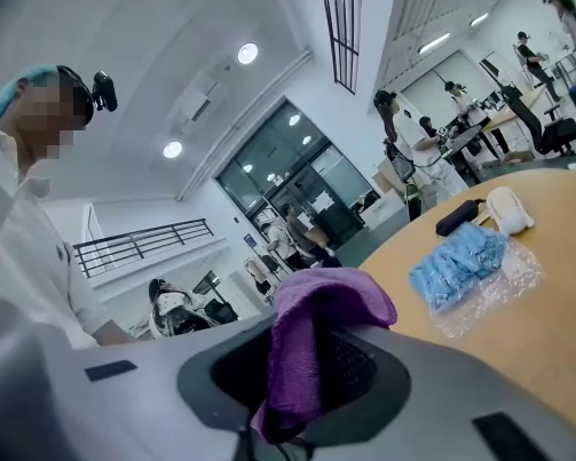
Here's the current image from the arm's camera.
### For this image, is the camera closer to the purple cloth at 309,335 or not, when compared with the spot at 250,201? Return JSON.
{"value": true}

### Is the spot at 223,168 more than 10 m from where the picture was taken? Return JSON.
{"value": false}

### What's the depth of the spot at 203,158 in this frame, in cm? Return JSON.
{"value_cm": 498.1}

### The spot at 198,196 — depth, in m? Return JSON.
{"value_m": 5.584}

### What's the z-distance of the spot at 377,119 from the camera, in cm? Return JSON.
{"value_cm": 356.0}

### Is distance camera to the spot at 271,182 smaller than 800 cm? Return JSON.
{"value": true}

